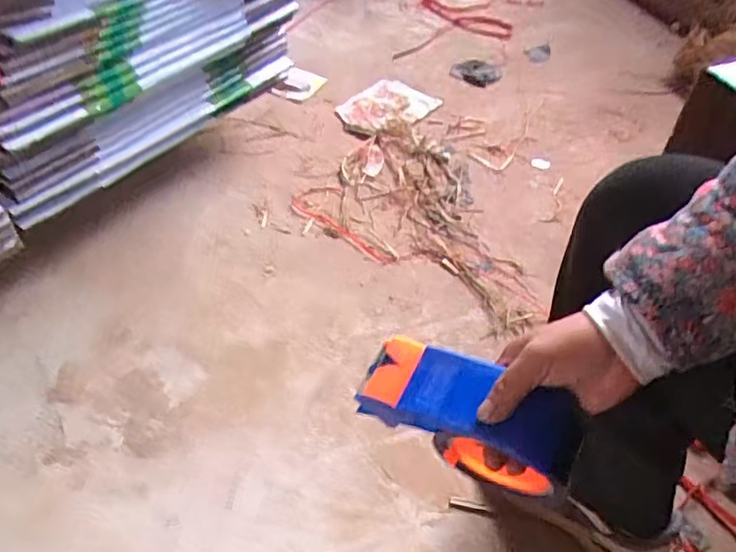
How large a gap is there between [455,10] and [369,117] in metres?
0.718

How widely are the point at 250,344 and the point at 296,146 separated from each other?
528 millimetres

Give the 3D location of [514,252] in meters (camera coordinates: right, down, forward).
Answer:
(0.290, -0.046, 1.174)

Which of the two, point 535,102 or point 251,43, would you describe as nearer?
point 251,43

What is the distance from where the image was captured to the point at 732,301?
0.389 meters

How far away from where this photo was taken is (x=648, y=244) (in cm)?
42.1

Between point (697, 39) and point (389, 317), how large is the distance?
1.559m

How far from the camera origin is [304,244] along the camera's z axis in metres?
1.120

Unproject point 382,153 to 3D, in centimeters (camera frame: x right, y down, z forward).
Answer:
(3.2, -27.5, 133.2)

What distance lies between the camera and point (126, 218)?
39.95 inches

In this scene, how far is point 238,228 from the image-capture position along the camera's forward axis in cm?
110.4

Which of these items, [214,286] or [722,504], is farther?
[214,286]

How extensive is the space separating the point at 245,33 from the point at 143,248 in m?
0.403

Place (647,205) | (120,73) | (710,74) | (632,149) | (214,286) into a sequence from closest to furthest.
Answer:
(647,205) < (120,73) < (214,286) < (710,74) < (632,149)

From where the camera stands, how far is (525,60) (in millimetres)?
1826

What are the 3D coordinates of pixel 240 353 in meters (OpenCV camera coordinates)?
(-0.200, 0.122, 0.934)

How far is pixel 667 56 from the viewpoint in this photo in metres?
2.043

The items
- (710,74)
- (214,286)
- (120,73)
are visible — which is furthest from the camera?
(710,74)

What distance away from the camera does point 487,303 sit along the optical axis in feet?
3.542

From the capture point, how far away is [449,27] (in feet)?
6.040

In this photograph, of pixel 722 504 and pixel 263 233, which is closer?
pixel 722 504

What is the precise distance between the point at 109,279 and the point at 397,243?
51.7 centimetres

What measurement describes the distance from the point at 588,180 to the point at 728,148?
288 mm
